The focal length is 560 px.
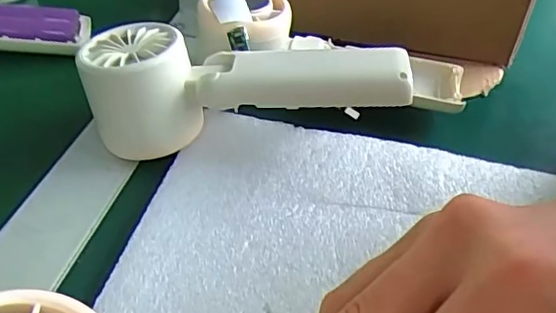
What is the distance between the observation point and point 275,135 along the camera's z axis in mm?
311

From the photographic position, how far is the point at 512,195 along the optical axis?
0.288m

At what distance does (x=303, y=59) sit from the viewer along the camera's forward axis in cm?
28.6

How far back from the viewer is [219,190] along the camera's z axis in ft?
0.904

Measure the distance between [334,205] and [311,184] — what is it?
1.8cm

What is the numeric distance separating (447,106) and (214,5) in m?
0.148

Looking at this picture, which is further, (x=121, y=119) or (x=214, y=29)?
(x=214, y=29)

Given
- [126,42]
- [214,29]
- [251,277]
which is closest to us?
[251,277]

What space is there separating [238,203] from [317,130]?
7.2cm

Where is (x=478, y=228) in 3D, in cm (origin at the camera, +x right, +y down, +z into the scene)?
(5.6, 2.0, 15.5)

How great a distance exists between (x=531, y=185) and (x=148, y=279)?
0.199m

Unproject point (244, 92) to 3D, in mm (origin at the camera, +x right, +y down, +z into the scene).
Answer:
(-16, -31, 273)

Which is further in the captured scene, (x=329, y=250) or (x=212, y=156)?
(x=212, y=156)

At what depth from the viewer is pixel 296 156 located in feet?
0.979

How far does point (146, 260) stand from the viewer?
0.242 m

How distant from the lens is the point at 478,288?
14.3 centimetres

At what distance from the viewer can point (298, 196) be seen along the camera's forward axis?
0.913 feet

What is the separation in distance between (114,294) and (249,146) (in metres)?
0.110

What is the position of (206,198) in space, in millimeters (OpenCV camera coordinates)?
(-34, 20, 271)

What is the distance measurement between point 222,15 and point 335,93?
0.089m

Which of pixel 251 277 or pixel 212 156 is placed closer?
pixel 251 277

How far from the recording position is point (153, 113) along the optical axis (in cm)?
28.1

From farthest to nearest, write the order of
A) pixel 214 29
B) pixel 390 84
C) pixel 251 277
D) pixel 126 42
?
pixel 214 29, pixel 126 42, pixel 390 84, pixel 251 277
